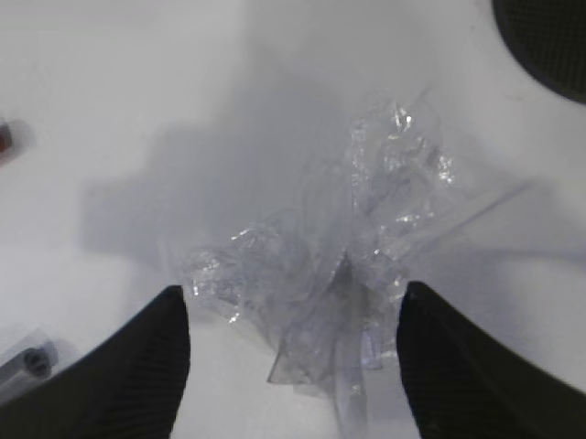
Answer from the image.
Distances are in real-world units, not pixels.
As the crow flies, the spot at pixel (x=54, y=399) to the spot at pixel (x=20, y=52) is 12.8 cm.
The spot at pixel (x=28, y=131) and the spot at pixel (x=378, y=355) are 13.7 cm apart.
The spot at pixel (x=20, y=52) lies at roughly 15.2 cm from the camera.
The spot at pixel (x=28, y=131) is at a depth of 15.2 cm.
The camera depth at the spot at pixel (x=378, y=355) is 14.5 cm.
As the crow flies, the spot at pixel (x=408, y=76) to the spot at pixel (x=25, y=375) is 15.3 cm.
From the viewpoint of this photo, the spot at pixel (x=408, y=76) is 14.6 cm away.
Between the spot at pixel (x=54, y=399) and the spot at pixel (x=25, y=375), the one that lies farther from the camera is the spot at pixel (x=25, y=375).
